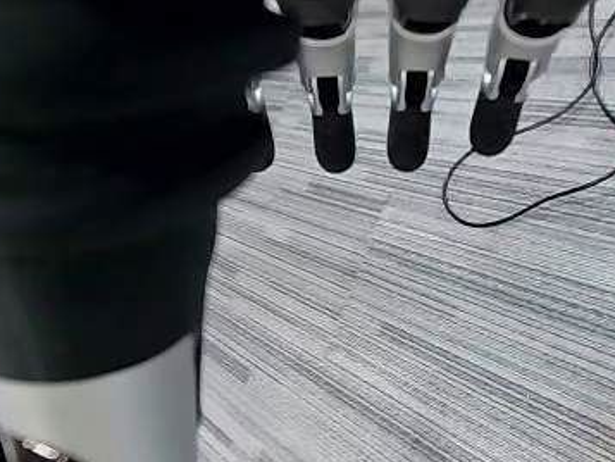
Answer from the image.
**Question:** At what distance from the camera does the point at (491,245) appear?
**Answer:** 733 mm

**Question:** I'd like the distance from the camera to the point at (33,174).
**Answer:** 45 mm

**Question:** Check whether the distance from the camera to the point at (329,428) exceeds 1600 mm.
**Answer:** no

